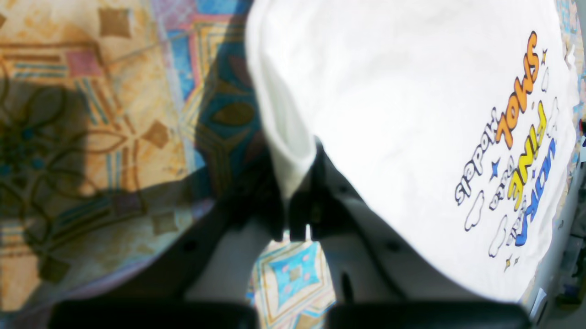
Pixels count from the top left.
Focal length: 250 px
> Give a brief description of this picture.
A dark, blurry gripper reaches in from the bottom over white fabric with colourful printed lettering, which lies on a patterned blue and tan cloth.
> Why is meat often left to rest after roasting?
Resting lets the juices settle so that less of them run out when the meat is cut.
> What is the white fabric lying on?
The white fabric is lying on a blue and tan patterned cloth.
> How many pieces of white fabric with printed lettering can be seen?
There is one piece of white fabric with printed lettering.
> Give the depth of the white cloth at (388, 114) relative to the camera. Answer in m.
0.147 m
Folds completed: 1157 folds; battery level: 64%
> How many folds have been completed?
1157 folds
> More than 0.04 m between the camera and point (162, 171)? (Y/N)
Y
